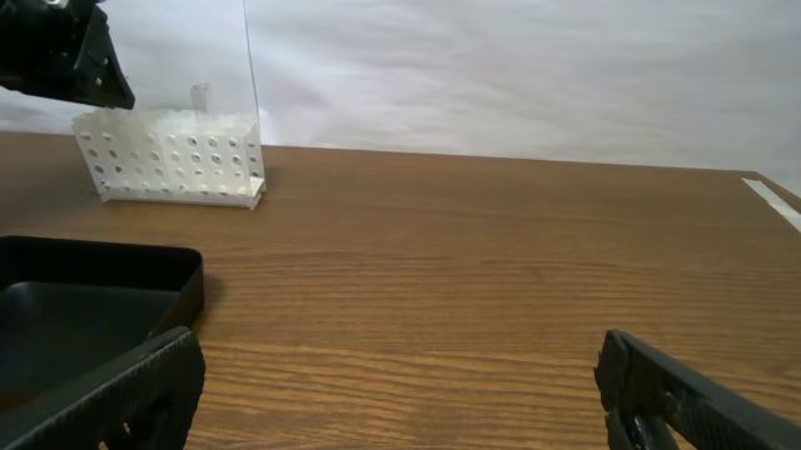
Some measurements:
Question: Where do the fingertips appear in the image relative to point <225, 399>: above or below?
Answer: Above.

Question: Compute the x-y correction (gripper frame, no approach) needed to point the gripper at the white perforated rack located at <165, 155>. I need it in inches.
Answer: Left: 10.3 inches, down: 2.6 inches.

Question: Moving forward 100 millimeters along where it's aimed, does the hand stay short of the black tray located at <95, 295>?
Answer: Yes.

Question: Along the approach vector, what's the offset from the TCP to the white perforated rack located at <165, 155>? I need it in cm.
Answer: Around 35.3 centimeters.

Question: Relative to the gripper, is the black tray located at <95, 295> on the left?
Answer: Yes.

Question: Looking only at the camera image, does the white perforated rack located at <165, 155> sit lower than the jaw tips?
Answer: No.

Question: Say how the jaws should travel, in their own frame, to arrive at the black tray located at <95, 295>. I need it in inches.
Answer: Left: 10.2 inches, down: 5.4 inches, forward: 7.7 inches.

